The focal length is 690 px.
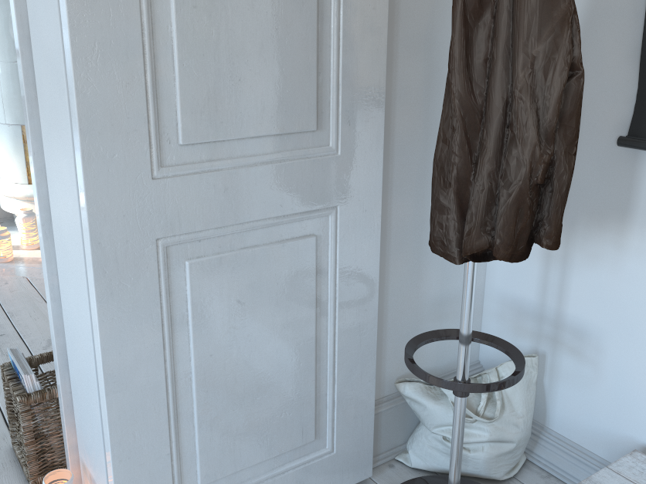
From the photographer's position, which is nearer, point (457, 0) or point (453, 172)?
point (457, 0)

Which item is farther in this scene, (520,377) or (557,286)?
(557,286)

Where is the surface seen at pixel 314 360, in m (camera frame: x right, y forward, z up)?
(-0.02, 1.57, -0.27)

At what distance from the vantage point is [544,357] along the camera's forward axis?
187 cm

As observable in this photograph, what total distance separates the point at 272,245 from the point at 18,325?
67.2 inches

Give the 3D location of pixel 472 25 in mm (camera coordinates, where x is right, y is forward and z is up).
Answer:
(257, 1180, 373)

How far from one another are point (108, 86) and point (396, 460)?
128 centimetres

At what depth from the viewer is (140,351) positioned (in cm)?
130

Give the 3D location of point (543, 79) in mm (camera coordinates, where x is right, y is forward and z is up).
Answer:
(371, 1160, 275)

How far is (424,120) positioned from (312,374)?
0.67 meters

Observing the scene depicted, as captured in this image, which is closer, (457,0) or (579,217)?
(457,0)

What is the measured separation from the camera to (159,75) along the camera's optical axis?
3.90ft

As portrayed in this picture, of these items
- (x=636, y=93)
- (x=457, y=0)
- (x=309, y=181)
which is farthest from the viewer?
(x=636, y=93)

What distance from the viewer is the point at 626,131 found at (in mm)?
1562

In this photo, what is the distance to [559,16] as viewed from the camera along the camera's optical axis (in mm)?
1130

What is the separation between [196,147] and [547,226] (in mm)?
654

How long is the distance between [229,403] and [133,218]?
475 mm

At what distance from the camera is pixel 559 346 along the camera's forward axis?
182cm

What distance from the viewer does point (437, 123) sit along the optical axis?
1.72 meters

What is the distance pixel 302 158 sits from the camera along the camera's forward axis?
141 centimetres

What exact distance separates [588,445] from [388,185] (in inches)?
33.8

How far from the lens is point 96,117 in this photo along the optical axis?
114 centimetres

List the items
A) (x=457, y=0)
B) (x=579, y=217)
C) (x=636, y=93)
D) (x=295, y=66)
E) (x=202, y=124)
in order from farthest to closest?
(x=579, y=217)
(x=636, y=93)
(x=295, y=66)
(x=202, y=124)
(x=457, y=0)
